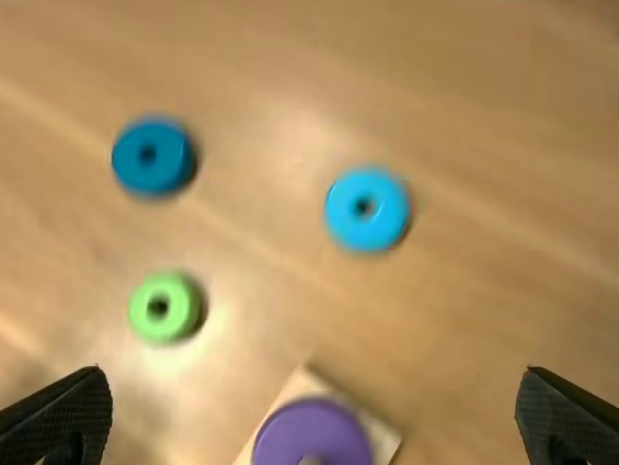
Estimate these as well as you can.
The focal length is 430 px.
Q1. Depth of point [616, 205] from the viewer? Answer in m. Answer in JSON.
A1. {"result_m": 0.31}

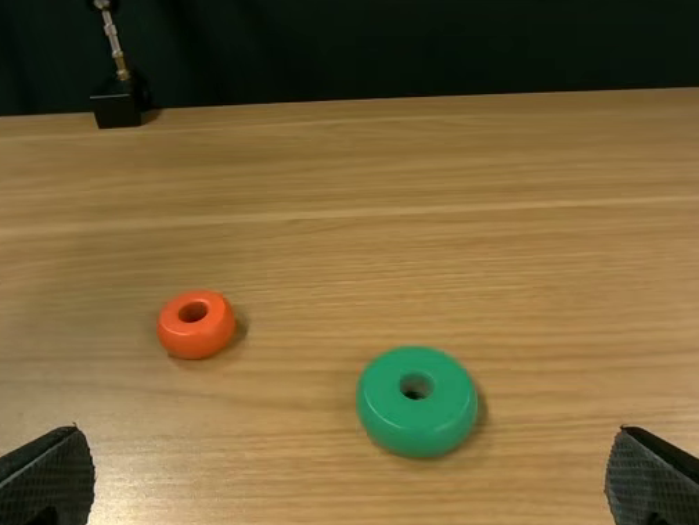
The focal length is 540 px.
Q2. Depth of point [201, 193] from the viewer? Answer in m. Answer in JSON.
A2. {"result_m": 0.45}

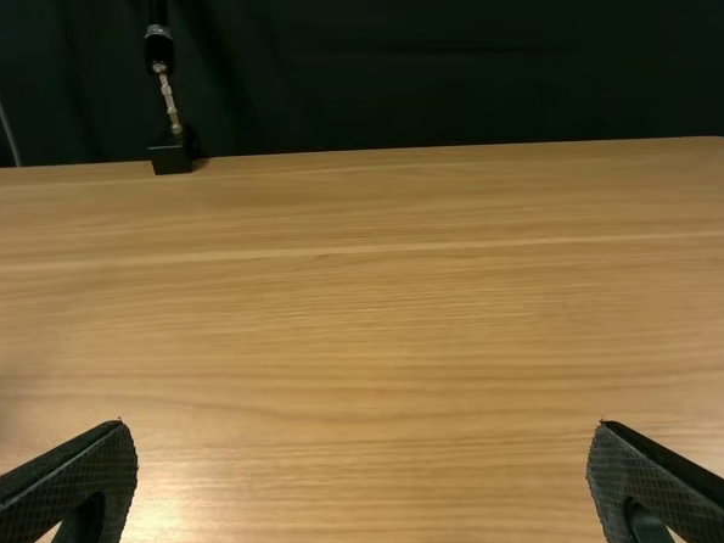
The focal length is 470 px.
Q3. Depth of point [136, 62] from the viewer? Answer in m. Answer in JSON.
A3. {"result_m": 0.65}

